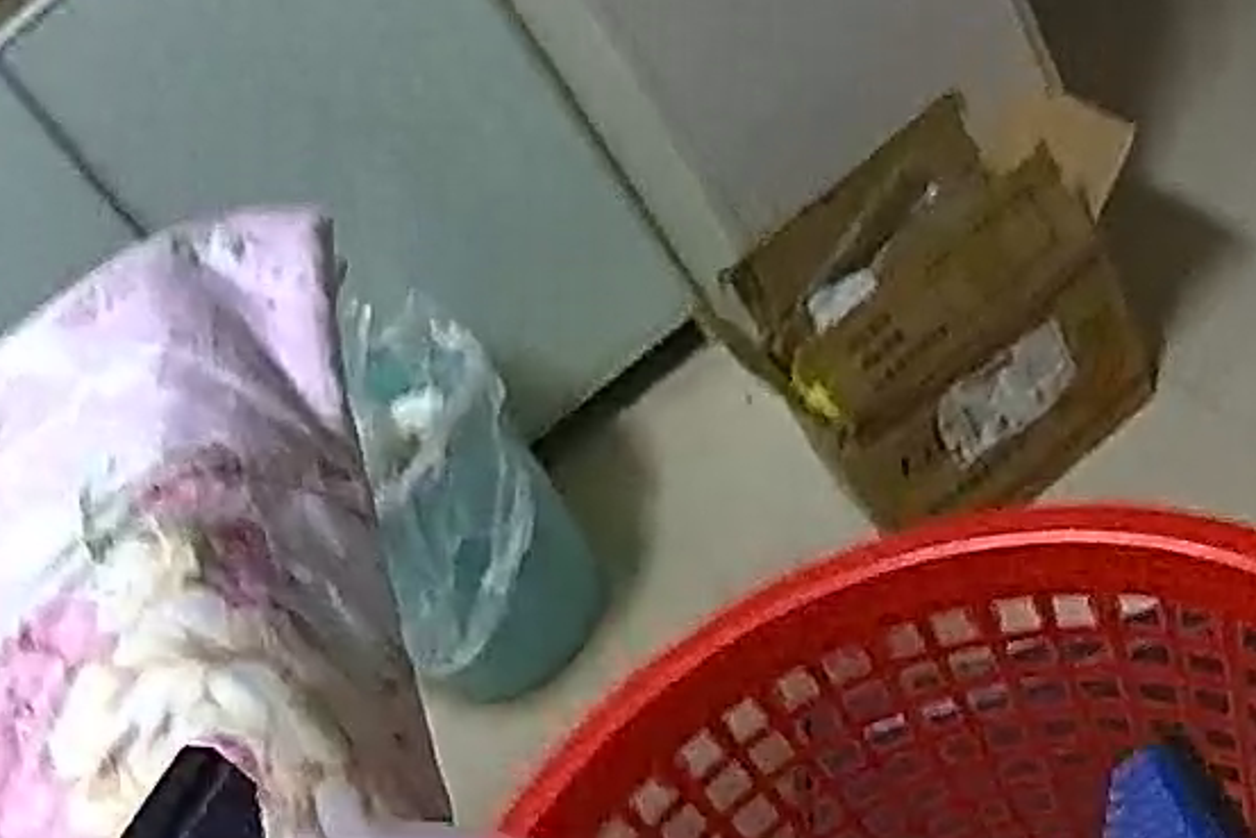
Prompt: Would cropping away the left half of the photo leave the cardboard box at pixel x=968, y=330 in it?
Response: yes

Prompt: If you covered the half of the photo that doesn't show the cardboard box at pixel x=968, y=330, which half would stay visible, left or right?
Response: right

